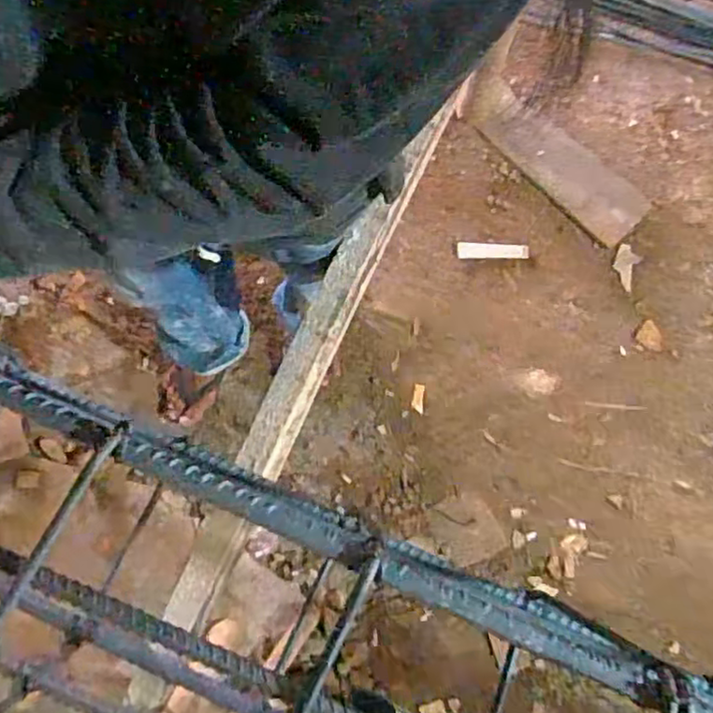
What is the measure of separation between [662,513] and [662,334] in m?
0.342

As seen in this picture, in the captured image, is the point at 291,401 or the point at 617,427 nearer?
the point at 291,401

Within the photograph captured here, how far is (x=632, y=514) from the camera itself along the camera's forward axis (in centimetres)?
125.0

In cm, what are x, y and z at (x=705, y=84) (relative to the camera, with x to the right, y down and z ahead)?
(75.0, -58.2, 130.7)

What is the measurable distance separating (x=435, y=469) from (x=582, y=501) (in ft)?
0.937

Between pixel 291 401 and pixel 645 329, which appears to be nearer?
pixel 291 401

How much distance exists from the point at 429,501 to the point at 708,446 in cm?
52.2

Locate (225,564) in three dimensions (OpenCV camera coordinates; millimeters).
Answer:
(-97, 154, 513)

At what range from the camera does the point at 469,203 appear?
1.336 meters

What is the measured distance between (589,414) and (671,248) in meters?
0.379

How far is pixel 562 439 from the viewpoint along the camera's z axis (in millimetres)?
1269

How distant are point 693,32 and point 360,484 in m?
1.236

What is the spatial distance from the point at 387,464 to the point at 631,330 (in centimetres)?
54.0

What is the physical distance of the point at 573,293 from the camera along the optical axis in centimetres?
122.9

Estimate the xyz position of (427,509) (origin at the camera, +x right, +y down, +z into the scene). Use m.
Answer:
(0.139, 0.285, 1.278)

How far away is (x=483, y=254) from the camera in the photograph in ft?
4.285

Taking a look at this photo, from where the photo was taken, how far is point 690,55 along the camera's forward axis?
4.470ft

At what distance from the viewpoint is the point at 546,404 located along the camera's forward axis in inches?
49.81

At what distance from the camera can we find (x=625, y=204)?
122.7 cm

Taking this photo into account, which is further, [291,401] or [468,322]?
[468,322]

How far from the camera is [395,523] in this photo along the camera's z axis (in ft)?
4.224
